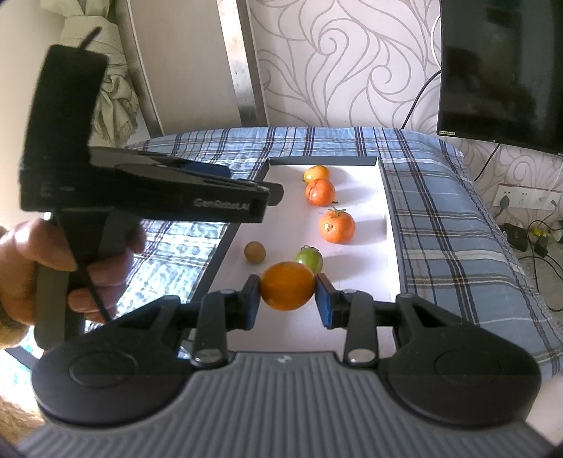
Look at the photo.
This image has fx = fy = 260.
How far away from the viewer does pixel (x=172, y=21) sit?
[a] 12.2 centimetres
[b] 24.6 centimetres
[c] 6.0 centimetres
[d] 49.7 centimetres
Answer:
d
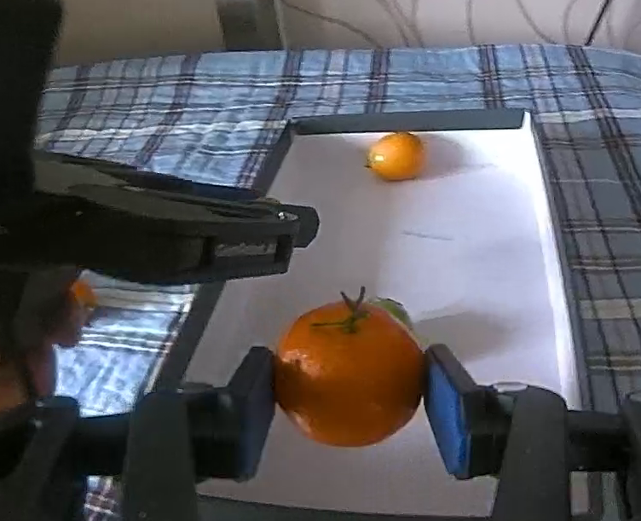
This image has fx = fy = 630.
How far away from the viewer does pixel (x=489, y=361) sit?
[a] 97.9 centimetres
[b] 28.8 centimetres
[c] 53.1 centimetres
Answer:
b
